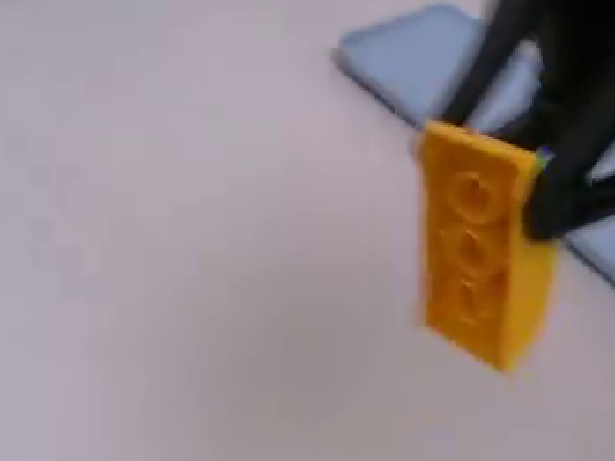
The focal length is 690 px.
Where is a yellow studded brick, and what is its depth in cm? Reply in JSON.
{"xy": [476, 247], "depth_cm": 17.7}
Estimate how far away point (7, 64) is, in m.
0.396
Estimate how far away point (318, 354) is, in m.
0.361
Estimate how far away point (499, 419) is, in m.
0.392
